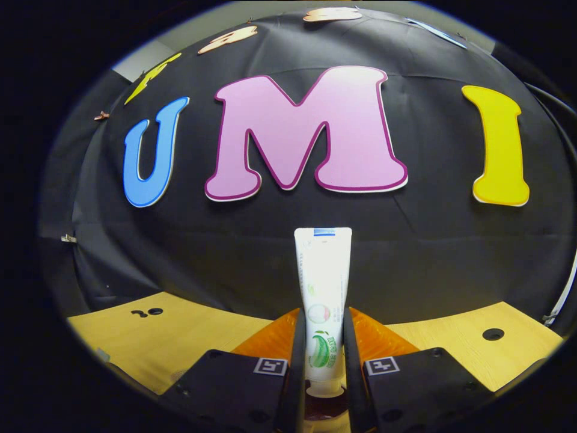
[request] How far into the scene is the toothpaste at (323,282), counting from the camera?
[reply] Approximately 4.4in.
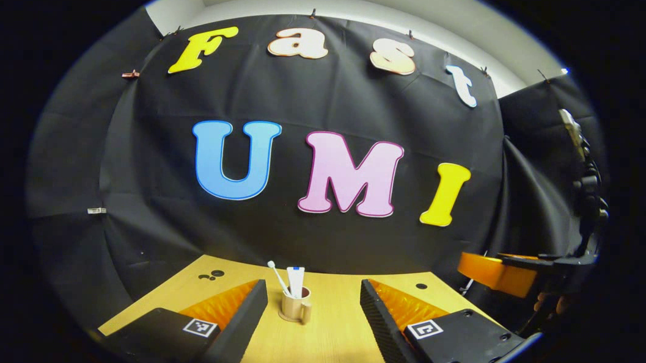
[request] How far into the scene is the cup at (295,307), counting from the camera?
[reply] Approximately 17.1in.
